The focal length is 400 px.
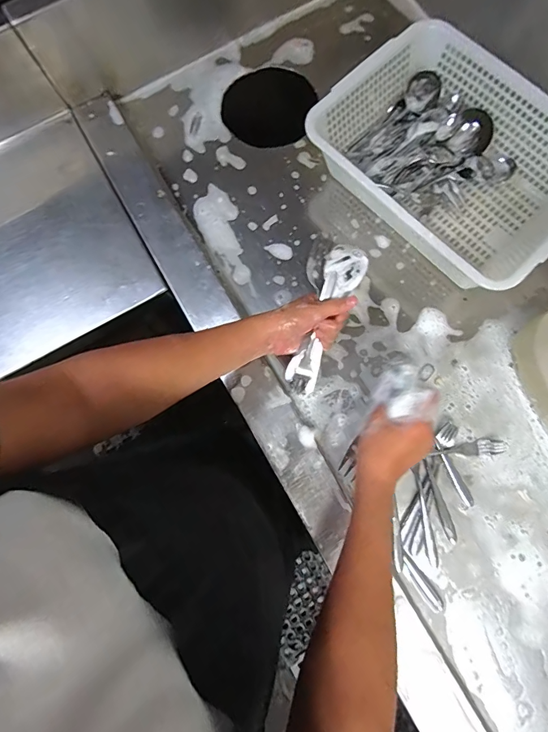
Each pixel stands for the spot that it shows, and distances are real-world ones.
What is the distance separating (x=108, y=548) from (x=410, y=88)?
786mm

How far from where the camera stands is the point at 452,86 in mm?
633

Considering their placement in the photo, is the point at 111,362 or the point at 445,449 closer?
the point at 111,362

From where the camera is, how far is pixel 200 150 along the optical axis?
0.712 m

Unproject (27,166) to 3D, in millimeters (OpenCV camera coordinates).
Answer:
(-426, -349, 709)

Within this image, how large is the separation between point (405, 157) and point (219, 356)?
45.4 centimetres

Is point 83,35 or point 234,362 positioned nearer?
point 234,362

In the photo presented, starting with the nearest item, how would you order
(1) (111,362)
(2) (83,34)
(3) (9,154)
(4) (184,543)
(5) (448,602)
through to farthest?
(4) (184,543)
(1) (111,362)
(5) (448,602)
(2) (83,34)
(3) (9,154)

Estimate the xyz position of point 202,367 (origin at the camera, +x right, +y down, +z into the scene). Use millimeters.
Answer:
(-83, 0, 482)

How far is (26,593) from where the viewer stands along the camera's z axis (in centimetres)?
21.8

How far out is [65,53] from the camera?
0.638m

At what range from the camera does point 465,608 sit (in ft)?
1.798

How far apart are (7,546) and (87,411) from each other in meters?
0.175

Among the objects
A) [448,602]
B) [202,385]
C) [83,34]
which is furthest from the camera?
[83,34]

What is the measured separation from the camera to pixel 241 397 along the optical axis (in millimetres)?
602

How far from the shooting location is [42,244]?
680 millimetres

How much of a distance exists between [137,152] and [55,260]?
233 millimetres

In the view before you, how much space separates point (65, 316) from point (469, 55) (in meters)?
0.762

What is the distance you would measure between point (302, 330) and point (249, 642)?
35.1 cm

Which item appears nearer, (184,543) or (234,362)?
(184,543)

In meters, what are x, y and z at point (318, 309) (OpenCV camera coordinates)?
(0.062, -0.078, 0.539)

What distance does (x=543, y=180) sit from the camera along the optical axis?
0.620 meters

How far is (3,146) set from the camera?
719 millimetres
